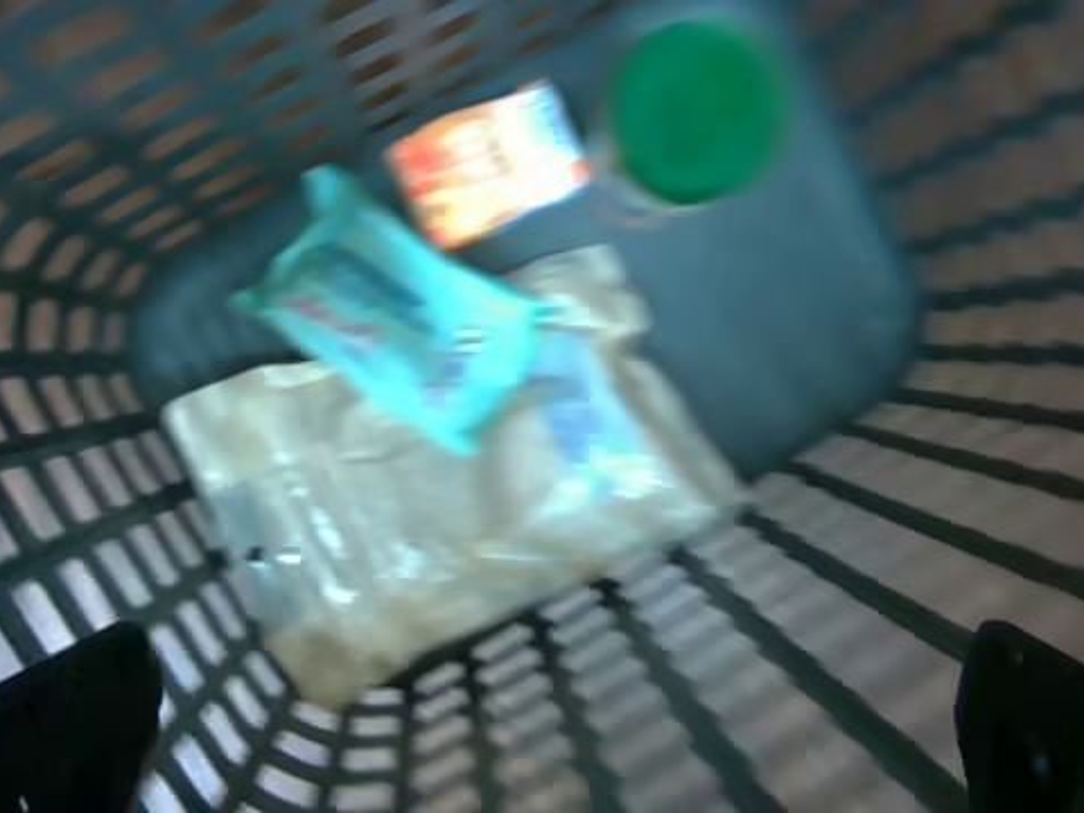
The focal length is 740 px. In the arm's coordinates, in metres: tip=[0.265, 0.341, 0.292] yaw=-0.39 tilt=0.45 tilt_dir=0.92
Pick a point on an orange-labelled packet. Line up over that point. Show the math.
Orange-labelled packet: at (488, 165)
Spot straight below the gripper: (453, 468)
Offset right in the picture ≈ 0.016 m
Offset up in the picture ≈ 0.141 m
Picture right, in the arm's axes = (cos(yaw), sin(yaw)) = (cos(-0.39), sin(-0.39)) = (0.925, -0.380)
Picture up, in the arm's axes = (-sin(yaw), cos(yaw)) = (0.380, 0.925)
Move = offset right × picture right + offset up × picture up = 0.016 × (0.925, -0.380) + 0.141 × (0.380, 0.925) = (0.068, 0.124) m
New position = tip + move = (0.265, 0.341) + (0.068, 0.124) = (0.333, 0.465) m
Distance to move = √(0.068² + 0.124²) = 0.141 m
Lined up to begin with (within 0.02 m)? 0.141 ≥ 0.02, so no
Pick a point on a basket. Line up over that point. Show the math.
Basket: at (1060, 339)
Spot straight below the gripper: (453, 468)
Offset right in the picture ≈ 0.237 m
Offset up in the picture ≈ 0.057 m
Picture right, in the arm's axes = (cos(yaw), sin(yaw)) = (cos(-0.39), sin(-0.39)) = (0.925, -0.380)
Picture up, in the arm's axes = (-sin(yaw), cos(yaw)) = (0.380, 0.925)
Move = offset right × picture right + offset up × picture up = 0.237 × (0.925, -0.380) + 0.057 × (0.380, 0.925) = (0.241, -0.037) m
New position = tip + move = (0.265, 0.341) + (0.241, -0.037) = (0.506, 0.304) m
Distance to move = √(0.241² + (-0.037)²) = 0.244 m
Lined up to begin with (within 0.02 m)? 0.244 ≥ 0.02, so no
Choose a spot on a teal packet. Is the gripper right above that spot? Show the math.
Teal packet: at (396, 317)
Spot straight below the gripper: (453, 468)
Offset right in the picture ≈ -0.026 m
Offset up in the picture ≈ 0.068 m
Picture right, in the arm's axes = (cos(yaw), sin(yaw)) = (cos(-0.39), sin(-0.39)) = (0.925, -0.380)
Picture up, in the arm's axes = (-sin(yaw), cos(yaw)) = (0.380, 0.925)
Move = offset right × picture right + offset up × picture up = -0.026 × (0.925, -0.380) + 0.068 × (0.380, 0.925) = (0.002, 0.073) m
New position = tip + move = (0.265, 0.341) + (0.002, 0.073) = (0.267, 0.414) m
Distance to move = √(0.002² + 0.073²) = 0.073 m
Lined up (within 0.02 m)? 0.073 ≥ 0.02, so no
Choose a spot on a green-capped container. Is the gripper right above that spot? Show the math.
Green-capped container: at (701, 102)
Spot straight below the gripper: (453, 468)
Offset right in the picture ≈ 0.095 m
Offset up in the picture ≈ 0.150 m
Picture right, in the arm's axes = (cos(yaw), sin(yaw)) = (cos(-0.39), sin(-0.39)) = (0.925, -0.380)
Picture up, in the arm's axes = (-sin(yaw), cos(yaw)) = (0.380, 0.925)
Move = offset right × picture right + offset up × picture up = 0.095 × (0.925, -0.380) + 0.150 × (0.380, 0.925) = (0.145, 0.103) m
New position = tip + move = (0.265, 0.341) + (0.145, 0.103) = (0.410, 0.444) m
Distance to move = √(0.145² + 0.103²) = 0.178 m
Lined up (within 0.02 m)? 0.178 ≥ 0.02, so no
